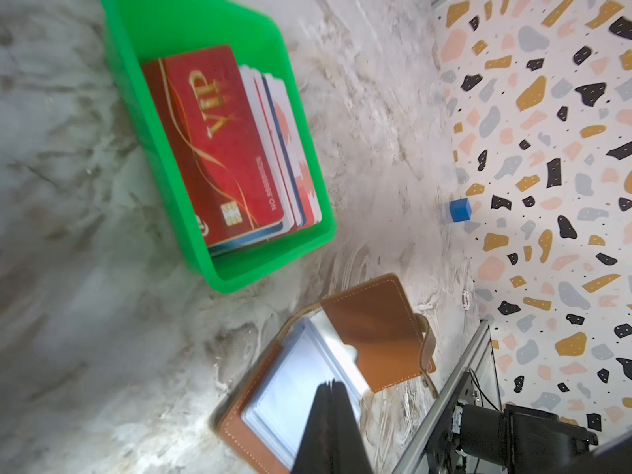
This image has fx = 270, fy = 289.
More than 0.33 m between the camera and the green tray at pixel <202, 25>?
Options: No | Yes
No
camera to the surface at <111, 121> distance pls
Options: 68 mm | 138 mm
138 mm
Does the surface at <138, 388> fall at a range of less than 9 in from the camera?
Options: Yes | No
Yes
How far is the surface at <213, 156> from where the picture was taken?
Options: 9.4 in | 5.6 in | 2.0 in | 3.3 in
5.6 in
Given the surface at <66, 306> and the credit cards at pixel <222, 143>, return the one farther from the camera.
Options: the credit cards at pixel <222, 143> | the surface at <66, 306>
the credit cards at pixel <222, 143>
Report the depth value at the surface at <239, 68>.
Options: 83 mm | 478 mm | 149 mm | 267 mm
149 mm
